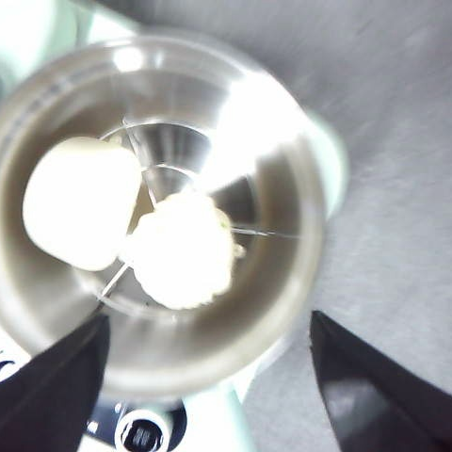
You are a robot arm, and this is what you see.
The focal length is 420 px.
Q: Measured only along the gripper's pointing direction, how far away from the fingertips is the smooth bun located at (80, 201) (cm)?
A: About 7.4 centimetres.
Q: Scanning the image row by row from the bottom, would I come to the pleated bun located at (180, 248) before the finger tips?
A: No.
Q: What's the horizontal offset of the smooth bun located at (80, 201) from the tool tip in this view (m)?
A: It comes to 0.057 metres to the left.
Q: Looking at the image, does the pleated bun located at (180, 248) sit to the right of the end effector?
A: No.
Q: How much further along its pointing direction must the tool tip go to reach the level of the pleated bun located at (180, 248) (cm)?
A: Roughly 8.1 centimetres ahead of the tips.
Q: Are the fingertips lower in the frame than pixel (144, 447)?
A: No.
